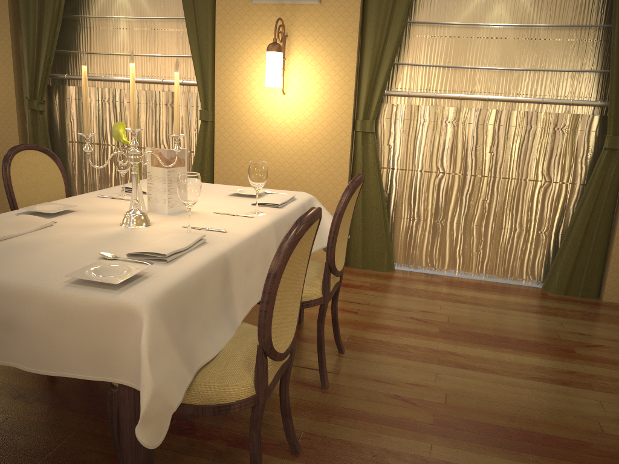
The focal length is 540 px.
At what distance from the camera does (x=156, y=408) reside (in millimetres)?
1271

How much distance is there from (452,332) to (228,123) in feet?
7.51

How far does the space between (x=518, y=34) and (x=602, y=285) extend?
1851mm

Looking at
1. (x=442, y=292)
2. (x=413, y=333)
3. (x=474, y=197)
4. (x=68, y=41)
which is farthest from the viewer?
(x=68, y=41)

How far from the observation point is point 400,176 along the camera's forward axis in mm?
4072

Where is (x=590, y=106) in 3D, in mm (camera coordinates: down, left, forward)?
(-864, -1935, 3693)

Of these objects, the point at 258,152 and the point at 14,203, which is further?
the point at 258,152

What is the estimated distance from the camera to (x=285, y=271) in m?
1.48

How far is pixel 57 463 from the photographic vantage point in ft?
6.05

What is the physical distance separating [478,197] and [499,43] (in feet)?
3.56

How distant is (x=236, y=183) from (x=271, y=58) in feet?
3.46

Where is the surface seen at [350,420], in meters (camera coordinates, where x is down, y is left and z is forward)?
(0.77, -0.17, 2.18)

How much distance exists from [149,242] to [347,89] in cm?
242

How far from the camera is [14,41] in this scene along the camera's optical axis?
14.8 feet

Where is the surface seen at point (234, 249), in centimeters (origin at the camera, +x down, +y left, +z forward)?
(6, 26, 188)

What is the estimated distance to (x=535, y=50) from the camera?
3.70 m

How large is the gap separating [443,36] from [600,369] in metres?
2.43

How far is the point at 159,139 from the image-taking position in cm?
452

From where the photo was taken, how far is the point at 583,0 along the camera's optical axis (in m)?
3.56

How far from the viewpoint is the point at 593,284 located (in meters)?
3.76

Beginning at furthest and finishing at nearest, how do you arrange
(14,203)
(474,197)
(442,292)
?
(474,197)
(442,292)
(14,203)

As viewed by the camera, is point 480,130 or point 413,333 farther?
point 480,130

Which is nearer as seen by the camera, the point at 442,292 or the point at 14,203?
the point at 14,203
